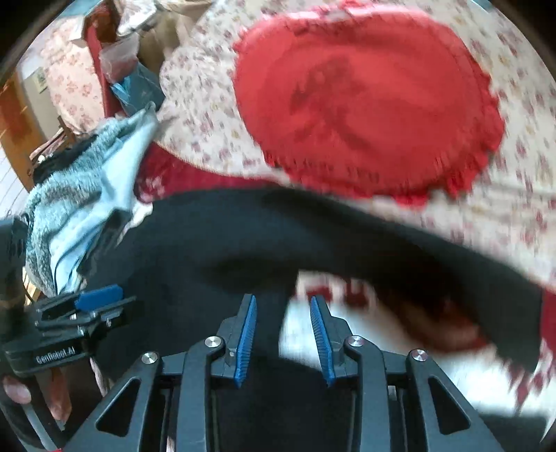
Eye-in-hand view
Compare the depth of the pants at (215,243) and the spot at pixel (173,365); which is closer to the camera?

the spot at pixel (173,365)

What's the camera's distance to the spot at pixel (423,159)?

20 centimetres

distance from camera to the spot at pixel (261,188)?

23 centimetres

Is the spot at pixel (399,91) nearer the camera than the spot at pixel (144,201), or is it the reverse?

the spot at pixel (399,91)

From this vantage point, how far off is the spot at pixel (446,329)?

12 centimetres

